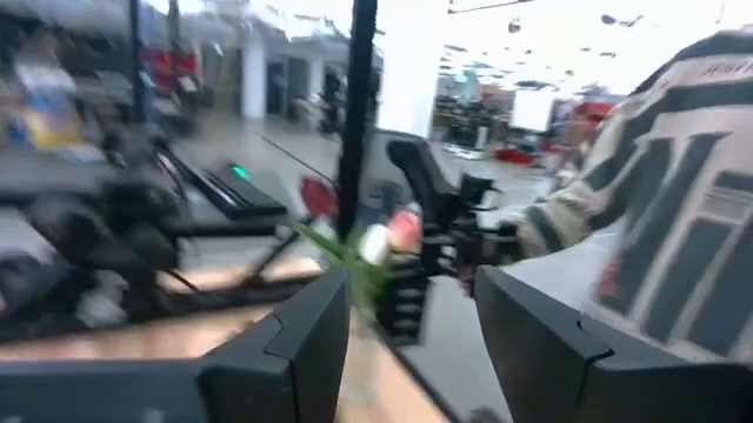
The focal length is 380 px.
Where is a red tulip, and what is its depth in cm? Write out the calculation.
Pixel: (318, 192)
Opposite edges: (301, 197), (337, 197)
Size in the image = 337 - 301 = 36 px
Real size ≈ 3.8 cm
Distance from the camera = focal length × real size / size in the image = 380 × 3.8 / 36 = 40.1 cm
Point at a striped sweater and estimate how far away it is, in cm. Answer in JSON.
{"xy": [662, 178], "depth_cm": 61.5}
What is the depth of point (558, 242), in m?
0.754
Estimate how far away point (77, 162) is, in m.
1.097
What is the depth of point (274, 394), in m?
0.051
